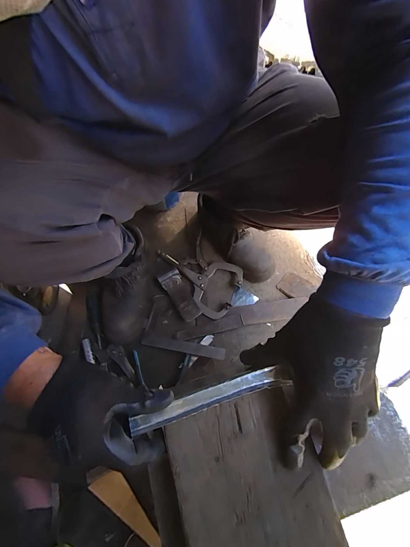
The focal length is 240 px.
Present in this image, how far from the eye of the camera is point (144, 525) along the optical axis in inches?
17.78

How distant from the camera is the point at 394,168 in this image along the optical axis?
0.202m

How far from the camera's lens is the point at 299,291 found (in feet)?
2.095

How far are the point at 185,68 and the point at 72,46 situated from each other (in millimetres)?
91

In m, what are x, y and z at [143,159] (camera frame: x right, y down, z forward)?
(-0.090, -0.165, 0.352)

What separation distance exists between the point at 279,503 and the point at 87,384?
238mm

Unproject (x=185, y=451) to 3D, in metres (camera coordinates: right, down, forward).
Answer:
(-0.021, 0.195, 0.265)

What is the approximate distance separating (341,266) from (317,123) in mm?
194

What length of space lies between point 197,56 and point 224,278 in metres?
0.514

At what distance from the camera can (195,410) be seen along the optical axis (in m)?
0.276

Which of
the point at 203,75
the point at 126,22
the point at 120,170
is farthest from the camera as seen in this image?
the point at 120,170

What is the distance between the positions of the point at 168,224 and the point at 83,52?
0.580m

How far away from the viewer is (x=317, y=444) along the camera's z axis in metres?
0.270

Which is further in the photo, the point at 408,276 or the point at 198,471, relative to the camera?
the point at 198,471

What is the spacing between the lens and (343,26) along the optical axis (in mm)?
203

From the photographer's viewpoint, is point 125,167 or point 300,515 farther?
point 125,167

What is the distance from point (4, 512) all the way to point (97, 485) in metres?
0.221

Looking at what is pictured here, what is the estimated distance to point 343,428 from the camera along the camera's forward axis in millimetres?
237

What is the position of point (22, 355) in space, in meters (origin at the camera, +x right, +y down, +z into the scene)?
(-0.188, 0.085, 0.249)

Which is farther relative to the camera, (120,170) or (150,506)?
(150,506)

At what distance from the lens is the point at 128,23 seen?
18.0cm

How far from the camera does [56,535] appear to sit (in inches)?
17.38

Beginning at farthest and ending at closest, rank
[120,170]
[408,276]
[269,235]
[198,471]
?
1. [269,235]
2. [120,170]
3. [198,471]
4. [408,276]
